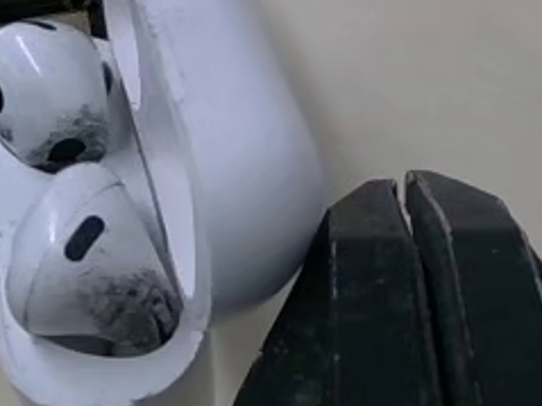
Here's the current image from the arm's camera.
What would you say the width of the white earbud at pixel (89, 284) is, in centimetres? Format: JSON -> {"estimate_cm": 1.3}
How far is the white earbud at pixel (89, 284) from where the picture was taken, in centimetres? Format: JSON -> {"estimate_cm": 7.6}
